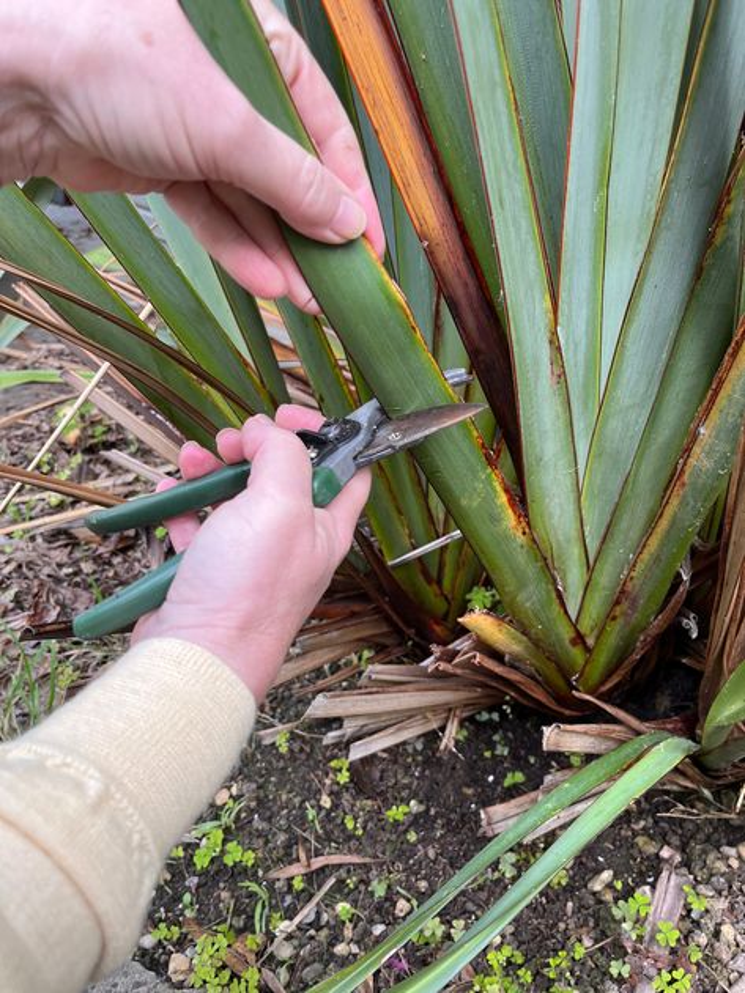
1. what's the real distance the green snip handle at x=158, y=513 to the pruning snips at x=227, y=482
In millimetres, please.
About 34 mm
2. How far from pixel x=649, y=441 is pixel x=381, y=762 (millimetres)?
About 216 mm
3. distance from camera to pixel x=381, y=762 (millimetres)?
About 634 mm
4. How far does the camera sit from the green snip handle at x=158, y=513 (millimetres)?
About 535 mm
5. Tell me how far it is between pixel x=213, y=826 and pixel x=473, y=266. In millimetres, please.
About 297 mm
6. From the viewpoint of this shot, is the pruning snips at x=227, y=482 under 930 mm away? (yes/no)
Yes
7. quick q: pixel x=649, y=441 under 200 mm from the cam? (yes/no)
No
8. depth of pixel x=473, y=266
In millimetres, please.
About 523 mm
